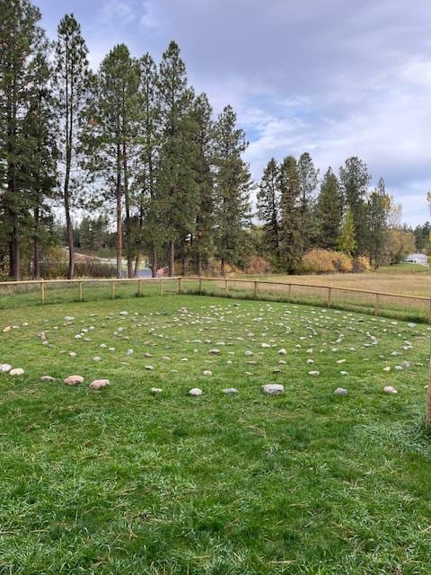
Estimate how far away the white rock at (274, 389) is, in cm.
421.1
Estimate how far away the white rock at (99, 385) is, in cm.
417.6
